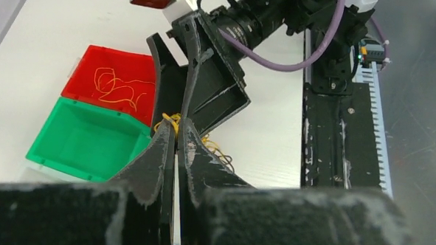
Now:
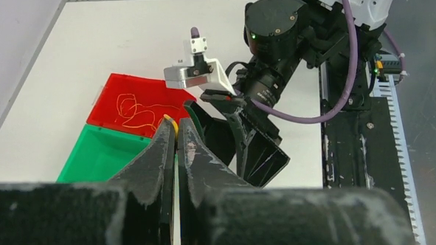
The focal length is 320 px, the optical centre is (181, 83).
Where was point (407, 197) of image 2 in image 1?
[382, 182]
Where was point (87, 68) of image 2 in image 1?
[64, 39]
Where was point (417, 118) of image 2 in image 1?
[396, 105]
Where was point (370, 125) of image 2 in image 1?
[351, 111]
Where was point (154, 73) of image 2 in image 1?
[134, 46]
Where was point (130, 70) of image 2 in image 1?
[110, 43]
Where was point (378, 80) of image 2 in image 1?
[361, 66]
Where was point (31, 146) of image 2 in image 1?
[1, 118]
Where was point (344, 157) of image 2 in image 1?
[324, 141]
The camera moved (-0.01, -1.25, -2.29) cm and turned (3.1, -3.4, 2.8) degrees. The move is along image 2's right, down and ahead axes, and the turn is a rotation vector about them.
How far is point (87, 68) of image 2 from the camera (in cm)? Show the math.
Match in image 1: (64, 39)
Lens distortion: small
Corrected for the turn = (64, 39) rotated by (-3.1, 3.4, -2.8) degrees = (84, 62)
Disparity in y = 62 - 68 = -6 px, too small to triangulate
Depth ≈ 79.5 cm
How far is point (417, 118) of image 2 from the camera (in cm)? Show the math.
Match in image 1: (396, 105)
Lens distortion: small
Corrected for the turn = (396, 105) rotated by (-3.1, 3.4, -2.8) degrees = (427, 112)
Disparity in x = 427 - 417 = 10 px
Pixels from centre = 427 - 181 = 246 px
Depth = (focal length × move right - pixels from centre × move ahead) / disparity = (320 × (-0.01) - 246 × (-2.29)) / 10 = (-3.2 - (-563.34)) / 10 = 560.14 / 10 = 56.0 cm
